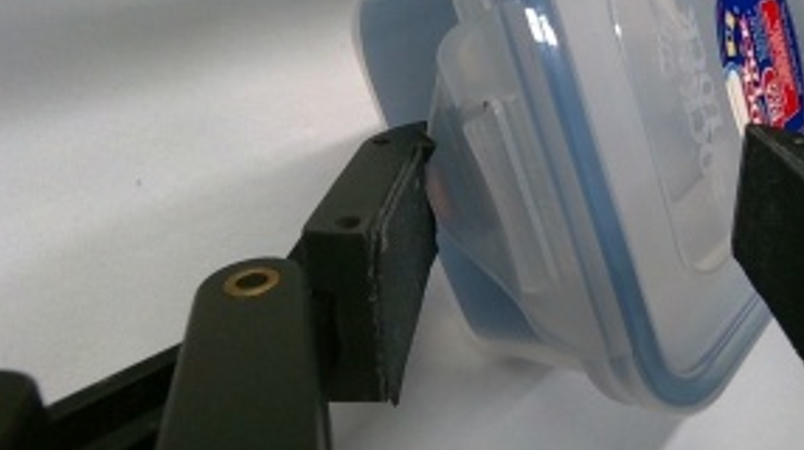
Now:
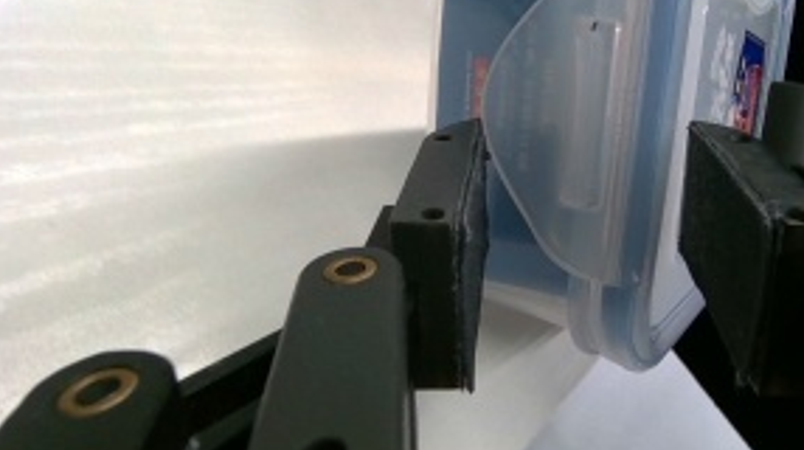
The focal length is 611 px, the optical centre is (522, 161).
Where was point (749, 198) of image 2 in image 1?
on the gripper
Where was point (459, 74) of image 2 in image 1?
moved
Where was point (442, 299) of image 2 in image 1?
on the gripper
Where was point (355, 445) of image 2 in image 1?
on the gripper
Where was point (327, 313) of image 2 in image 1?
on the gripper
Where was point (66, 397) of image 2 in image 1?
on the gripper
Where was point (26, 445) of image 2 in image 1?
on the gripper
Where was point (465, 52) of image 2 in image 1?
moved
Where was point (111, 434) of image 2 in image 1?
on the gripper
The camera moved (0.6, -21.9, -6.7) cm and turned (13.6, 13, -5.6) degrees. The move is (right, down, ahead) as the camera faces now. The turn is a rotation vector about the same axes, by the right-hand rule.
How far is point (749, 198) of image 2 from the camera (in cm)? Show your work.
Same point in image 1: it moves with the camera, so can't triangulate
Depth by eye ≈ 8.3 cm
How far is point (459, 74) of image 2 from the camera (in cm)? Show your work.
Same point in image 1: it moved, so can't triangulate
Depth by eye ≈ 17.1 cm
